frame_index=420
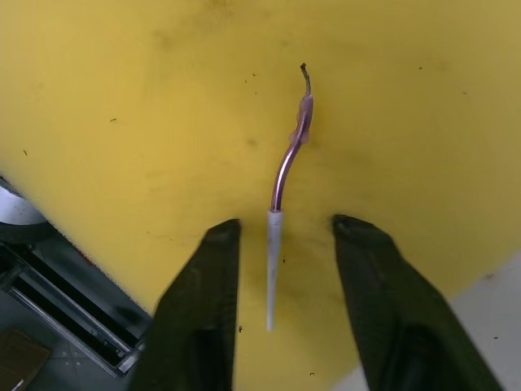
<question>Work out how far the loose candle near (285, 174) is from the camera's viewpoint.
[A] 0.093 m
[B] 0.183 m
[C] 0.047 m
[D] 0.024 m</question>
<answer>[A]</answer>
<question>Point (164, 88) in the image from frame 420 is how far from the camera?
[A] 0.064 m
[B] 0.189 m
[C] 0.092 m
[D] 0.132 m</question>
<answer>[C]</answer>
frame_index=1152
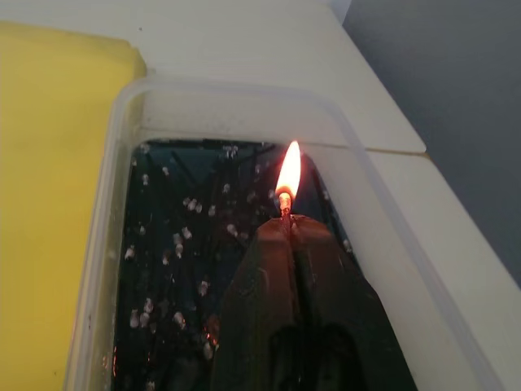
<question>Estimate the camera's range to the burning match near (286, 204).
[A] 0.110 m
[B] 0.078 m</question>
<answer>[A]</answer>
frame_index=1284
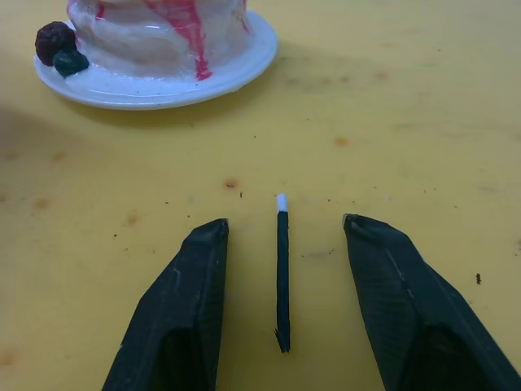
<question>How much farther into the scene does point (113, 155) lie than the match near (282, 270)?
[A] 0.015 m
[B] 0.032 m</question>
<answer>[B]</answer>
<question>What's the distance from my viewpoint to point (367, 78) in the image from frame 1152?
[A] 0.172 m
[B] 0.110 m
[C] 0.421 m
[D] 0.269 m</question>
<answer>[C]</answer>
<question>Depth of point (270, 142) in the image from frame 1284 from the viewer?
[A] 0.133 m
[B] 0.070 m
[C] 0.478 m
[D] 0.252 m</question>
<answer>[A]</answer>
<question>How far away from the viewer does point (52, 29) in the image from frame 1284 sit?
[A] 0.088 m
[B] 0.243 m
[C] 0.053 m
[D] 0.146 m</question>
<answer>[D]</answer>
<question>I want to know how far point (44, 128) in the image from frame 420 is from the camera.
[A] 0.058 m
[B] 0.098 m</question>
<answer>[B]</answer>
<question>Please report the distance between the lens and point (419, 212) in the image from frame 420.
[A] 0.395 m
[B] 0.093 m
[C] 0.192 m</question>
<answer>[B]</answer>
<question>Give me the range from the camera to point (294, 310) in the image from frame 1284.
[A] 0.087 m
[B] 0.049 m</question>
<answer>[A]</answer>
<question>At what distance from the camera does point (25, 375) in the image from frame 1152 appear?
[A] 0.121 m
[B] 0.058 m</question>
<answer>[A]</answer>
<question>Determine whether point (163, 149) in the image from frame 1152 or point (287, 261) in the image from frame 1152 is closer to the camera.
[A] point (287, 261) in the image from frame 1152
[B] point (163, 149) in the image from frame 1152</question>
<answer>[A]</answer>
